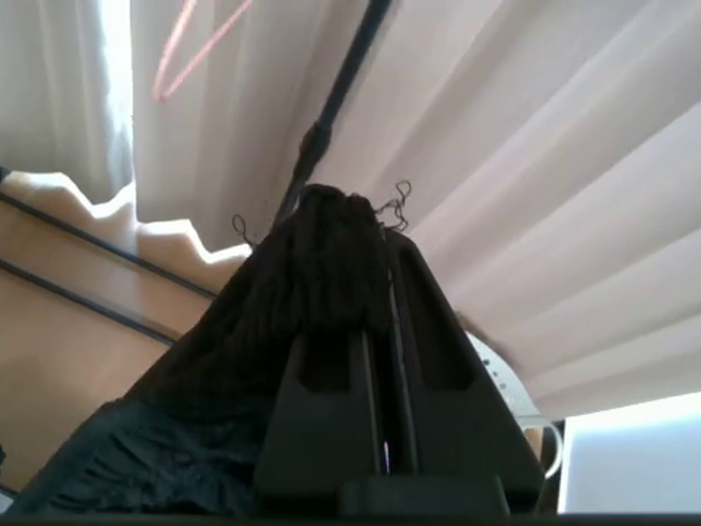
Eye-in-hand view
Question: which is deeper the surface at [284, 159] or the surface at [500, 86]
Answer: the surface at [284, 159]

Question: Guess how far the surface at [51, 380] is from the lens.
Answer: 108 centimeters

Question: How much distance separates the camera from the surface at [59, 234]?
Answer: 123 centimeters

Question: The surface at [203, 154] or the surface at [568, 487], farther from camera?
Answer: the surface at [568, 487]

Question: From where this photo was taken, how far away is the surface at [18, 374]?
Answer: 106 centimeters

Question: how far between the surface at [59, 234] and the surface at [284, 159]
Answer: 69 centimeters

